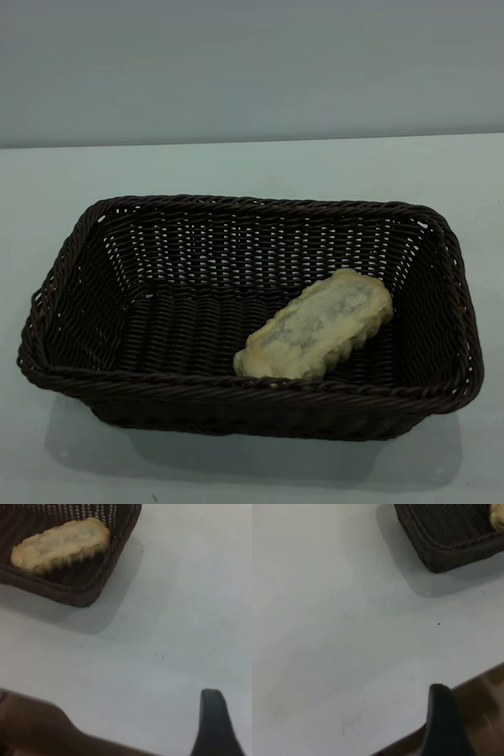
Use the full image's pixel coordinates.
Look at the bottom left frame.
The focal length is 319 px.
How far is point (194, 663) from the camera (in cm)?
45.1
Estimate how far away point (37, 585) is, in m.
0.385
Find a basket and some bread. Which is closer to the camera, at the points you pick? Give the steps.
Basket: pixel (93, 583), depth ≈ 38.8 cm
Bread: pixel (62, 543), depth ≈ 45.6 cm
Compare the depths: 38.8 < 45.6
Closer: basket
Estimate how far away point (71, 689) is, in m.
0.429
